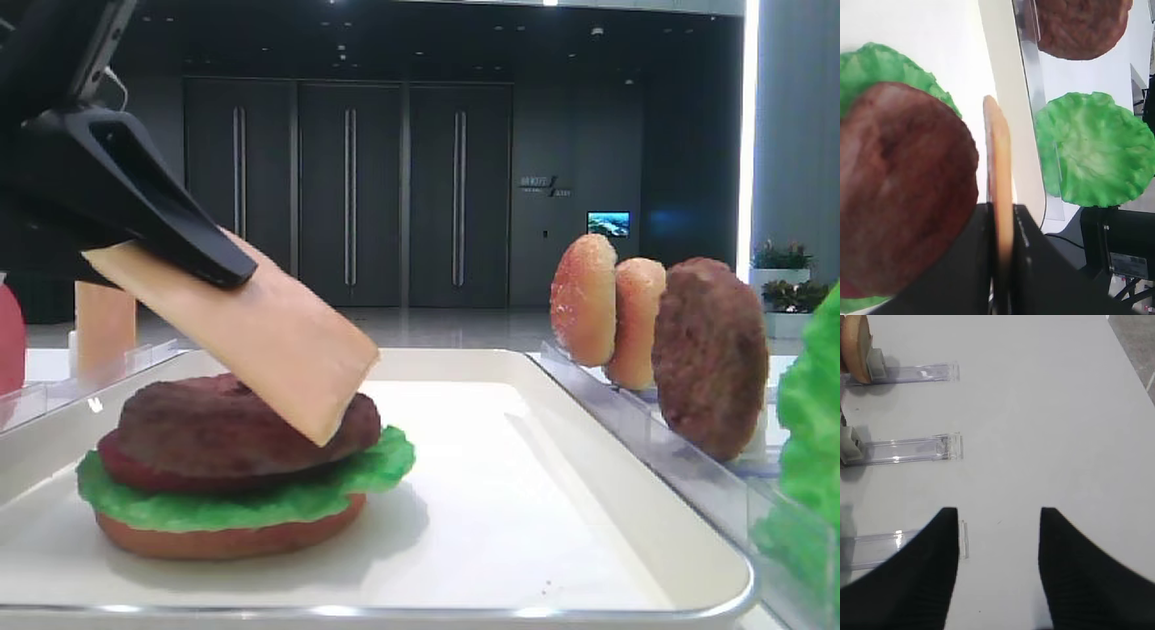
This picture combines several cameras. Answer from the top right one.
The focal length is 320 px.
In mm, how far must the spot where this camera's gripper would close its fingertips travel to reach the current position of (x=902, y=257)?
45

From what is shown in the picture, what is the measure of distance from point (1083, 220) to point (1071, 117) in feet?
0.73

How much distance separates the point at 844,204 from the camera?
0.370 ft

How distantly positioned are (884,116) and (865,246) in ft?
0.16

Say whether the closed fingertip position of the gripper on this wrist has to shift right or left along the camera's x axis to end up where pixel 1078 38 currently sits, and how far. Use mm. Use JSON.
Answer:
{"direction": "right", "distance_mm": 65}

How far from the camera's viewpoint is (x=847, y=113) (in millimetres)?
121

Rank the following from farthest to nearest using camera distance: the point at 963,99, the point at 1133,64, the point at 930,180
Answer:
1. the point at 1133,64
2. the point at 963,99
3. the point at 930,180

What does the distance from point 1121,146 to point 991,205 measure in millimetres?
209

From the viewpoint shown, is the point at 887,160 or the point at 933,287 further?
the point at 887,160

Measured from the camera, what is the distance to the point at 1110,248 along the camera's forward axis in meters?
0.47

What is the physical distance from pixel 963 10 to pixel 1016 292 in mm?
196

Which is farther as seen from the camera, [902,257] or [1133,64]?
[1133,64]

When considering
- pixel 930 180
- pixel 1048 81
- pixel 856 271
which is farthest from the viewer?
pixel 1048 81

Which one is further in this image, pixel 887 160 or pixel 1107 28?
pixel 1107 28

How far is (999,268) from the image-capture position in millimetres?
96

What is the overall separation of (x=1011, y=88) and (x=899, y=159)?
14.3 centimetres

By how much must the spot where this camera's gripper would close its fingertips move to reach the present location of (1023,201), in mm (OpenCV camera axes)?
(22, 17, 167)

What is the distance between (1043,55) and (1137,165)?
5.58 inches

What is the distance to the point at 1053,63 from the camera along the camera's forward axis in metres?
0.35

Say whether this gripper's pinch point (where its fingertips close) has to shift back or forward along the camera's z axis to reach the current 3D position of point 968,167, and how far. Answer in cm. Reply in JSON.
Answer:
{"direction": "forward", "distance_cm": 4.6}

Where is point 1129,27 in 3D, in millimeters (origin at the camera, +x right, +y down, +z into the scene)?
(334, -329, 803)

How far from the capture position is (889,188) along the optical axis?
0.13 m

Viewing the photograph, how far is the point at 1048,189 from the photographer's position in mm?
304

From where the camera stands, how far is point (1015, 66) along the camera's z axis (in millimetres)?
247

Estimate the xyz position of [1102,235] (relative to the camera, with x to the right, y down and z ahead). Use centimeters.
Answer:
(15.1, 11.2, 46.7)

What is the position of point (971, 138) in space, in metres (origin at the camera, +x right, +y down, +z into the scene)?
(-0.014, -0.010, 0.169)

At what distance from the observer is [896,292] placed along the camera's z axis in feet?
0.44
